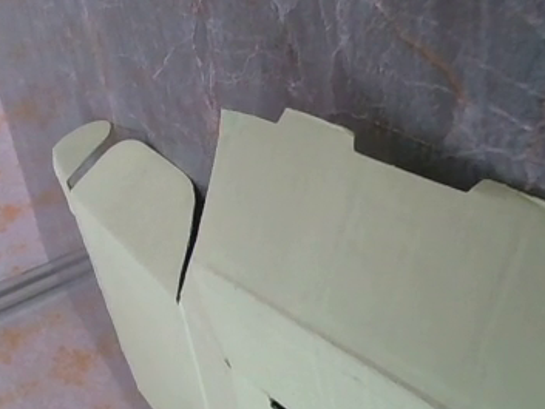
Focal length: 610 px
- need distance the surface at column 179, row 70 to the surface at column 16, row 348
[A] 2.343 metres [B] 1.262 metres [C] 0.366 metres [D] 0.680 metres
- [D]
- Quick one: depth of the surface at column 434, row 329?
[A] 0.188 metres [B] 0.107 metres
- [B]
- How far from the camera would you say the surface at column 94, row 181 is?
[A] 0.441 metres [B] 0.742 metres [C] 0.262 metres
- [C]
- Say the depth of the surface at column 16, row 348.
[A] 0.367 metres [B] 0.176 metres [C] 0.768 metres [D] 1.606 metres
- [C]
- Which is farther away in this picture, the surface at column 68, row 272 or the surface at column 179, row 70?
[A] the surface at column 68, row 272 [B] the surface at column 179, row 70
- [A]
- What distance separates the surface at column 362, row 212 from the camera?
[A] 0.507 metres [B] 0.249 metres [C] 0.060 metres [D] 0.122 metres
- [D]
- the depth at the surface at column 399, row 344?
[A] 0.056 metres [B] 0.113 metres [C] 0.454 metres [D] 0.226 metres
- [B]
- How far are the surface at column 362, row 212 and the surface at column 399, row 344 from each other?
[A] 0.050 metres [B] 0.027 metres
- [B]
